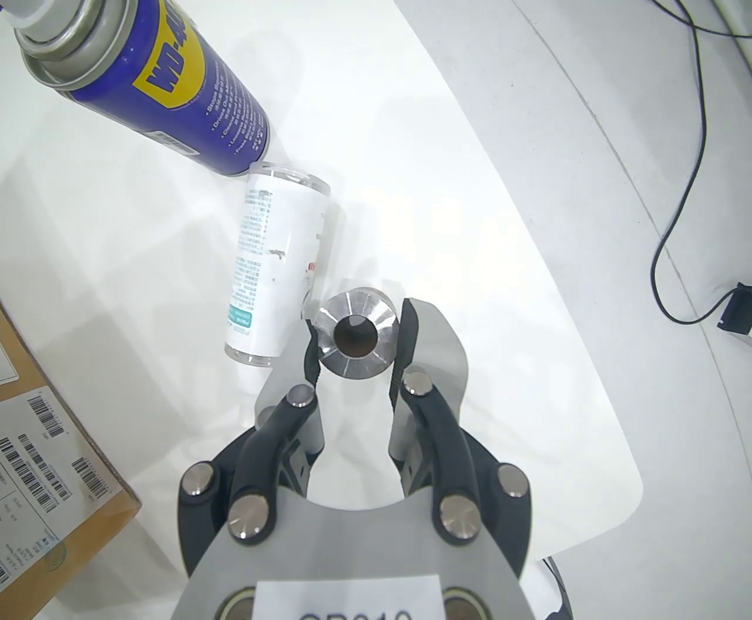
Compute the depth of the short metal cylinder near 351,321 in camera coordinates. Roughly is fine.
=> The camera is 11 cm from the short metal cylinder near 351,321.
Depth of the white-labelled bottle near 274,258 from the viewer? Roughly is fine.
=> Estimated at 12 cm.
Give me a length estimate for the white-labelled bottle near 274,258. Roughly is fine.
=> About 9 cm.
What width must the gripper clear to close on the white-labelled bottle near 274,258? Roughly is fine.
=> Maybe 4 cm.
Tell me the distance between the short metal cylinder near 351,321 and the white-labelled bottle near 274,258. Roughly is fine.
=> Estimated: 4 cm.
